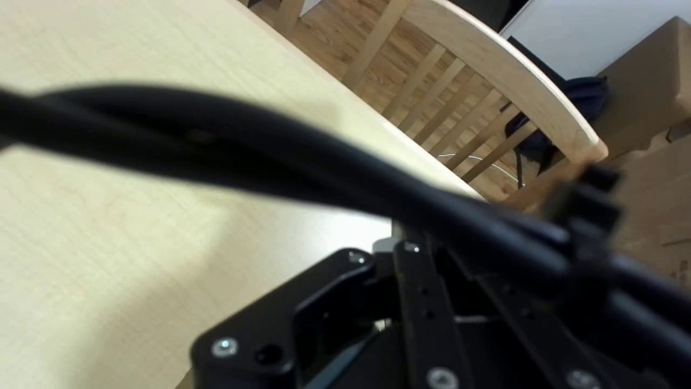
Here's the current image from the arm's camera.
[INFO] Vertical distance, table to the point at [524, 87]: 14.1 centimetres.
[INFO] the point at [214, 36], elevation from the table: 0.0 centimetres.
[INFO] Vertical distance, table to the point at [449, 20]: 15.1 centimetres.
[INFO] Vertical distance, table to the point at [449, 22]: 14.8 centimetres.
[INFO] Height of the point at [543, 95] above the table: 15.1 centimetres.
